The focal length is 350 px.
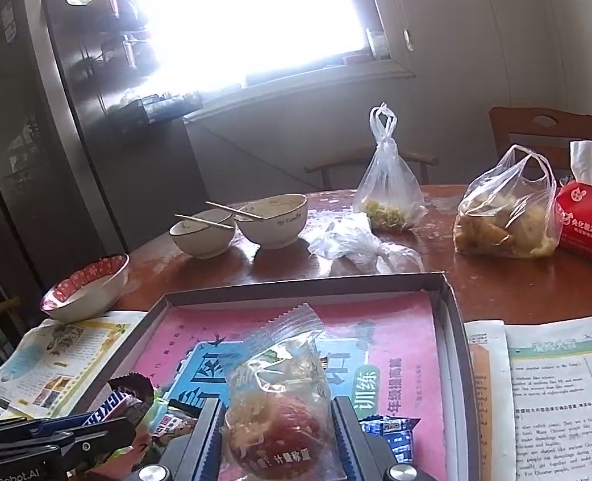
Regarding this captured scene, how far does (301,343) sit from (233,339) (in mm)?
208

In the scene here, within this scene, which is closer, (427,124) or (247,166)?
(427,124)

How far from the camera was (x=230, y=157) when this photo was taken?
4.639 feet

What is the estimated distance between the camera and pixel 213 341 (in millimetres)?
326

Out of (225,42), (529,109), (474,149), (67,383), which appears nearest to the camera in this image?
(67,383)

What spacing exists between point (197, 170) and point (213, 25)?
0.66 metres

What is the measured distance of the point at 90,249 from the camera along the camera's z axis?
0.92 m

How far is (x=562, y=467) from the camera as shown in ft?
0.45

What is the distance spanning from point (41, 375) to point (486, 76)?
1.48 metres

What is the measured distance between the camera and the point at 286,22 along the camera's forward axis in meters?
1.21

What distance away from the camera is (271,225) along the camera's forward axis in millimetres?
492

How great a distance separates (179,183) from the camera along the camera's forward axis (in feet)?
4.23

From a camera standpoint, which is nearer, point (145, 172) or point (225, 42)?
point (145, 172)

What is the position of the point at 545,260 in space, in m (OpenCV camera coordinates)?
(0.303, 0.006, 0.346)

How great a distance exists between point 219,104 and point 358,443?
56.43 inches

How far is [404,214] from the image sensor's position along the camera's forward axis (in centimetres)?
48.2

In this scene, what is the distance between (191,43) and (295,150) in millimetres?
674

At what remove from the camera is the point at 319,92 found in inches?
48.95

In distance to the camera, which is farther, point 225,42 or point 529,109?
point 225,42

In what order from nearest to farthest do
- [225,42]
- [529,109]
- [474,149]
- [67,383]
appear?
[67,383] < [529,109] < [474,149] < [225,42]

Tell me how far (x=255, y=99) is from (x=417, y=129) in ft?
2.04

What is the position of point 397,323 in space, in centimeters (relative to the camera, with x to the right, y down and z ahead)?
(8.8, 6.9, 28.4)

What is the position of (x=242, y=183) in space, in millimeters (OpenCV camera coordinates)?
(-219, -246, 1449)
